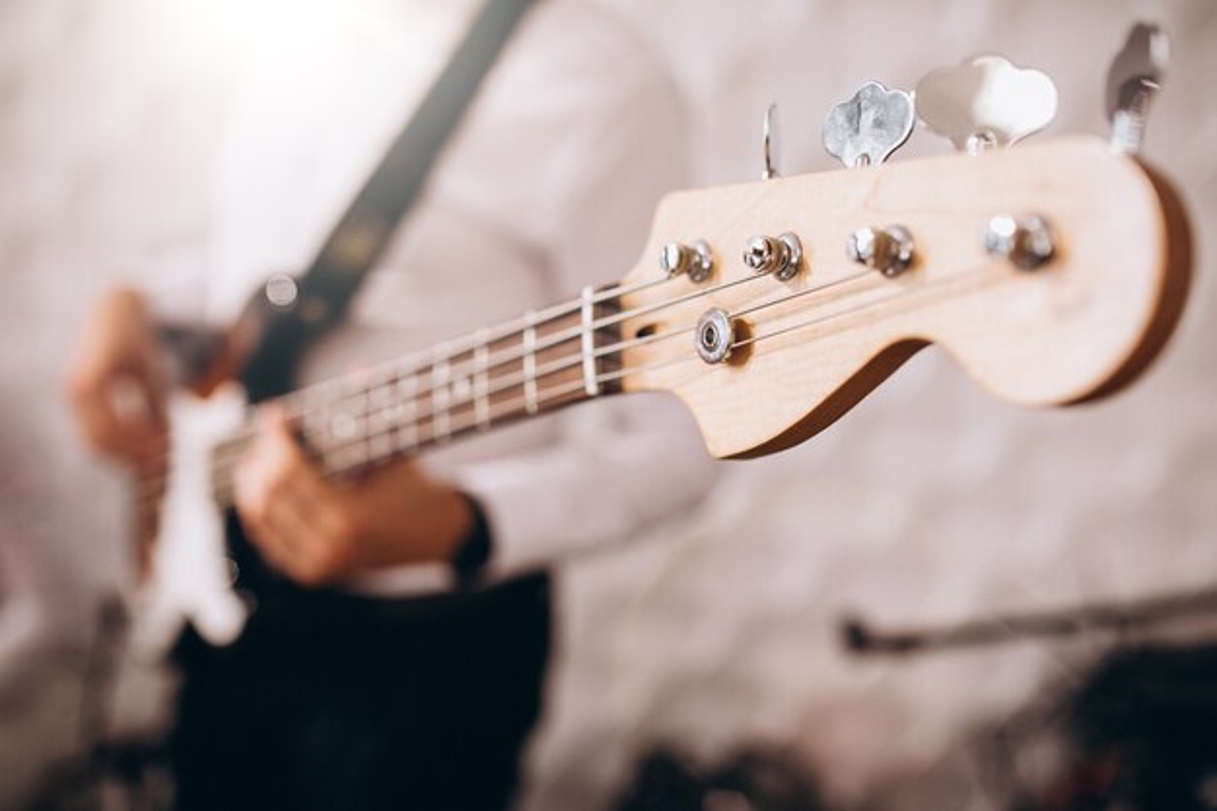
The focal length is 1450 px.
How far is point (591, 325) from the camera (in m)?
0.571
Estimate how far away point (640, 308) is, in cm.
55.9
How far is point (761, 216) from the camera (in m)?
0.517
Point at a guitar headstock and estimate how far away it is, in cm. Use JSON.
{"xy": [904, 284], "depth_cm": 47.3}
